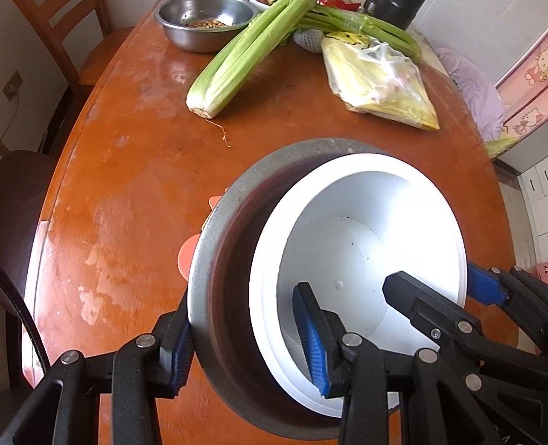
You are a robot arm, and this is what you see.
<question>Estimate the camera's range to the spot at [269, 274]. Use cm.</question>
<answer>approx. 8.5 cm</answer>
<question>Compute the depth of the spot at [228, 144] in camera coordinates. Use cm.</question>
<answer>approx. 29.7 cm</answer>
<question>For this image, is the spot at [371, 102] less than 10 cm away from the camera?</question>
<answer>no</answer>
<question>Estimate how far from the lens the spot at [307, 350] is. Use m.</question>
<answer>approx. 0.086 m</answer>
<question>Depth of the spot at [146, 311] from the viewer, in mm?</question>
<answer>approx. 217 mm</answer>
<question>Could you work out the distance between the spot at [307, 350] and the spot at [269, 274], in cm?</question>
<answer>approx. 3.2 cm</answer>
